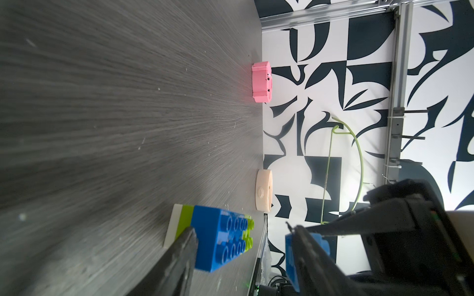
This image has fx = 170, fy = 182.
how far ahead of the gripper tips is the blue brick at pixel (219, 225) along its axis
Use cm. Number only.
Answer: 0.9
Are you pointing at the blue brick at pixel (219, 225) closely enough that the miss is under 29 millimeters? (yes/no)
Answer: yes
